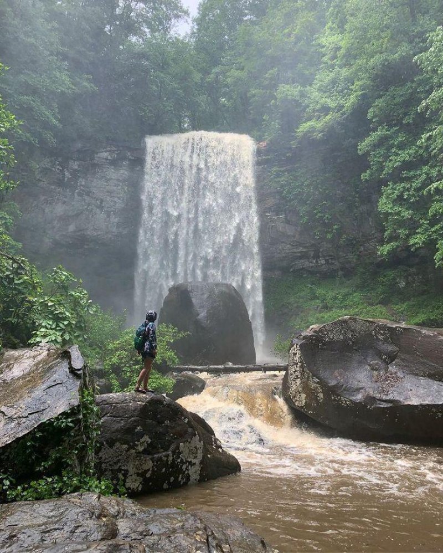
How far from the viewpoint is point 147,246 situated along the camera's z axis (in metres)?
21.8

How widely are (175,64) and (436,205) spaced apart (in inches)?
832

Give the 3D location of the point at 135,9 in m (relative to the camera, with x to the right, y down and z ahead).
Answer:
(-6.16, -19.07, 26.33)

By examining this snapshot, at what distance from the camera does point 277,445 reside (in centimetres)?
779

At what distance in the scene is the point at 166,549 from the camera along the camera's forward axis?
245cm

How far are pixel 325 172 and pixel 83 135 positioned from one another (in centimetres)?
1451

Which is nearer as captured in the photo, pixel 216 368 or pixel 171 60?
pixel 216 368

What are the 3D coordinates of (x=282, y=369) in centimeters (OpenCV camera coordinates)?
(221, 334, 1327)

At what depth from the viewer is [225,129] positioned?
2980 cm

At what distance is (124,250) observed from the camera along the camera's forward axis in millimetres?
22172

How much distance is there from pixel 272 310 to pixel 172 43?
2048 centimetres

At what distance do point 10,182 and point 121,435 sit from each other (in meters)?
9.43

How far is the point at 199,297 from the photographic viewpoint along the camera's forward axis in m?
16.0

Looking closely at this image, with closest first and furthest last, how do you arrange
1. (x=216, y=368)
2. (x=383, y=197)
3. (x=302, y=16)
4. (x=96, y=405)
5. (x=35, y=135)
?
(x=96, y=405)
(x=216, y=368)
(x=383, y=197)
(x=35, y=135)
(x=302, y=16)

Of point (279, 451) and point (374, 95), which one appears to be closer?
point (279, 451)

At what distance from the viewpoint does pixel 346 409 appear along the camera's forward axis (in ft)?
27.1

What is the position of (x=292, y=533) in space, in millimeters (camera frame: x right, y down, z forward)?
(710, 2568, 3676)

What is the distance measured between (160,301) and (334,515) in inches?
686

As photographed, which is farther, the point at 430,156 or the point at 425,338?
the point at 430,156

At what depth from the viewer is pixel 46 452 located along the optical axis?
3570 millimetres

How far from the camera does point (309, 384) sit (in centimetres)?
880

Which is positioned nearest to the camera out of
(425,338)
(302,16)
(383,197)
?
(425,338)

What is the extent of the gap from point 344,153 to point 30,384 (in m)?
20.5
